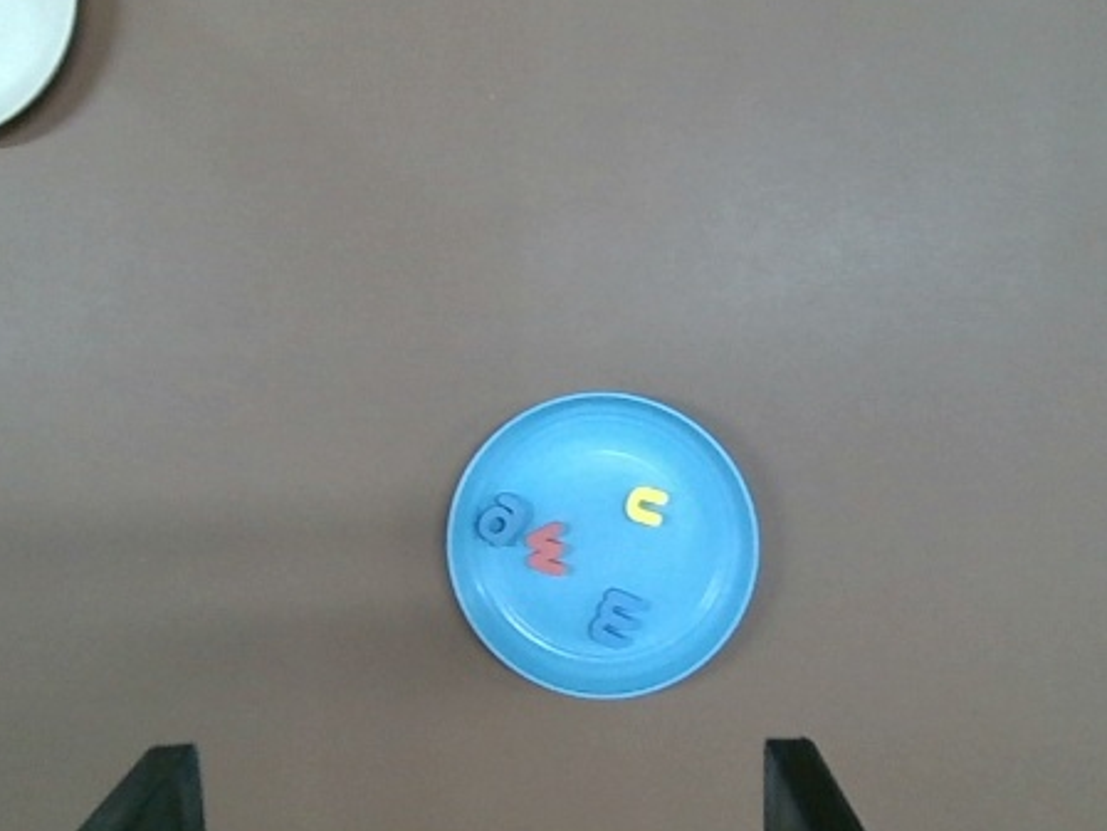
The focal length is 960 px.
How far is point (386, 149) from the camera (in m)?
0.631
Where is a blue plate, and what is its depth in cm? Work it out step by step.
Pixel: (601, 540)
Edges: (448, 545), (757, 545)
Span in pixels = 757 − 448 = 309 px
Real span ≈ 19.7 cm
Depth = focal length × real span ÷ span in pixels = 960 × 19.7 ÷ 309 = 61.2 cm
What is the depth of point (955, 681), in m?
0.617
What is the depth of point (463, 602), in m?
0.617
